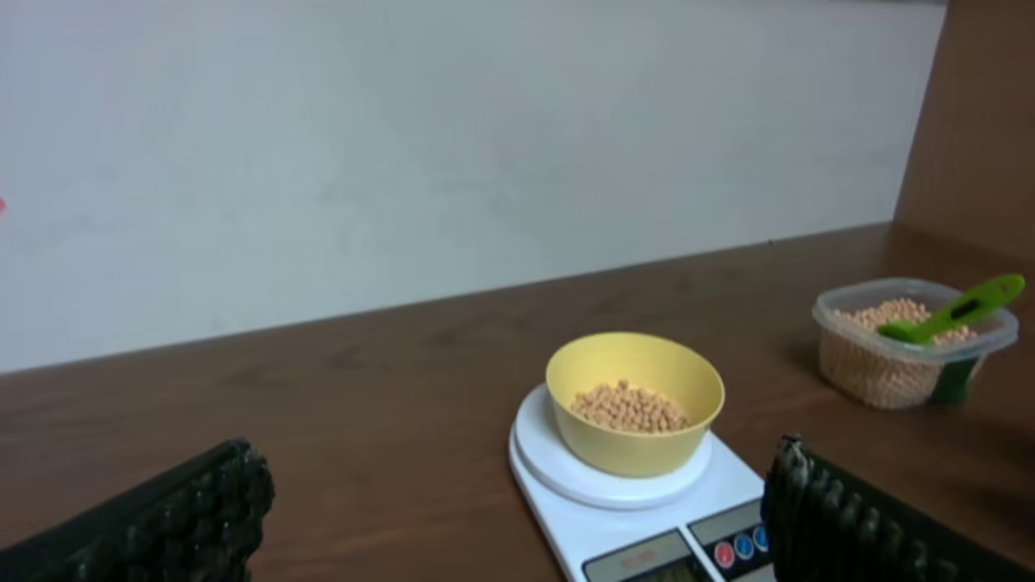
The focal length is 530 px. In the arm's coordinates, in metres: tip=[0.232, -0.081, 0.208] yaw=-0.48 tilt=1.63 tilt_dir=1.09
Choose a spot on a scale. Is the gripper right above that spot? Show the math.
Scale: at (667, 527)
Where the gripper would land: below the picture
Error right in the picture ≈ 0.085 m
Error up in the picture ≈ 0.161 m
Picture right, in the arm's axes = (cos(yaw), sin(yaw)) = (cos(-0.48), sin(-0.48)) = (0.887, -0.462)
Picture up, in the arm's axes = (-sin(yaw), cos(yaw)) = (0.462, 0.887)
Move = error right × picture right + error up × picture up = 0.085 × (0.887, -0.462) + 0.161 × (0.462, 0.887) = (0.150, 0.104) m
Goal = tip + move = (0.232, -0.081) + (0.150, 0.104) = (0.382, 0.023) m
Distance to move = √(0.150² + 0.104²) = 0.183 m
Lined up (within 0.02 m)? 0.183 ≥ 0.02, so no
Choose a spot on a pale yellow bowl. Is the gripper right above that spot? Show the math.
Pale yellow bowl: at (649, 361)
Where the gripper would land: below the picture
Error right in the picture ≈ 0.094 m
Error up in the picture ≈ 0.274 m
Picture right, in the arm's axes = (cos(yaw), sin(yaw)) = (cos(-0.48), sin(-0.48)) = (0.887, -0.462)
Picture up, in the arm's axes = (-sin(yaw), cos(yaw)) = (0.462, 0.887)
Move = error right × picture right + error up × picture up = 0.094 × (0.887, -0.462) + 0.274 × (0.462, 0.887) = (0.210, 0.200) m
Goal = tip + move = (0.232, -0.081) + (0.210, 0.200) = (0.442, 0.119) m
Distance to move = √(0.210² + 0.200²) = 0.290 m
Lined up (within 0.02 m)? 0.290 ≥ 0.02, so no
